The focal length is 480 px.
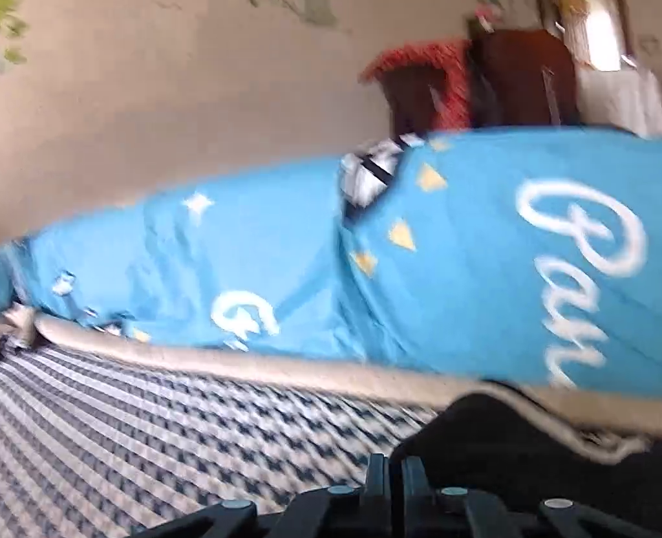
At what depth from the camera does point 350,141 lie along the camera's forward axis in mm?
1829

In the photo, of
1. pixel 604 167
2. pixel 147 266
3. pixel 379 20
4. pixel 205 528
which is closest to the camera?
pixel 205 528

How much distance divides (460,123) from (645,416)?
129.4cm

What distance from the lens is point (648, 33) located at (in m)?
2.94

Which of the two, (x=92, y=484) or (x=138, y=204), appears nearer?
(x=92, y=484)

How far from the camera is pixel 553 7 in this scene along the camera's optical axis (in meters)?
3.36

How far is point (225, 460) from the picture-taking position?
0.30 meters

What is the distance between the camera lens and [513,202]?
0.30m

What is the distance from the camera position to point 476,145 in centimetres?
33.4

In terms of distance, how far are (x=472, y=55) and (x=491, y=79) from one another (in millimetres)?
100

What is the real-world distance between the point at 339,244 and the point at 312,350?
93 millimetres

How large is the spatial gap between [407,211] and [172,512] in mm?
264

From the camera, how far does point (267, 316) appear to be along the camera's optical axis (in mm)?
431

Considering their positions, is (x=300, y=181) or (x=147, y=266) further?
(x=147, y=266)

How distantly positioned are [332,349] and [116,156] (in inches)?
47.12

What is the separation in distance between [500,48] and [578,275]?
122.7 centimetres

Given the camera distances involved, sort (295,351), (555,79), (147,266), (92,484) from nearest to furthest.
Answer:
(92,484) < (295,351) < (147,266) < (555,79)

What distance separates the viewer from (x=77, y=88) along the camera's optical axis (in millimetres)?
1214

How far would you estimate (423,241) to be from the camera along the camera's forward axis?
0.34 m

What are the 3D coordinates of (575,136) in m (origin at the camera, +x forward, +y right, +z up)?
(0.297, 0.165, 0.099)

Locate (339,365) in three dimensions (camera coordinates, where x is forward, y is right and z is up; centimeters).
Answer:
(37.4, 0.6, -7.5)

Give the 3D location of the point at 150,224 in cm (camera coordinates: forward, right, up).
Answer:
(54.0, -21.2, 5.8)
